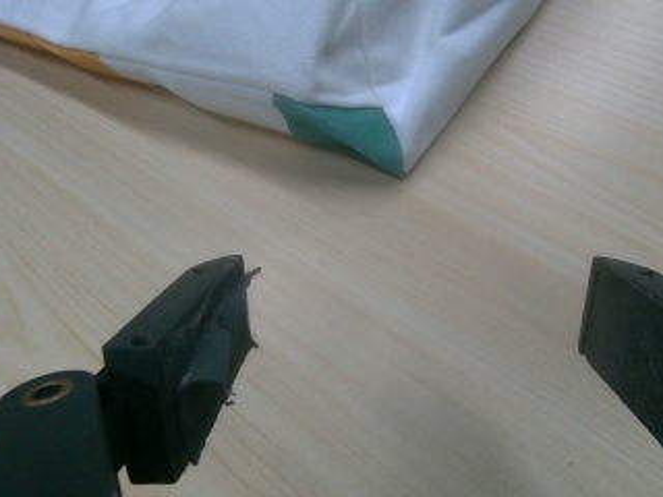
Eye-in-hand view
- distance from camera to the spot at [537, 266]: 16.0 cm.
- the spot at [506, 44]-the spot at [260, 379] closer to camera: The spot at [260, 379].
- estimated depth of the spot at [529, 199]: 17.6 cm.
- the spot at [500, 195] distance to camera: 17.9 cm.
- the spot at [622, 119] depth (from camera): 19.8 cm.
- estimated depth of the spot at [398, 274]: 16.3 cm.
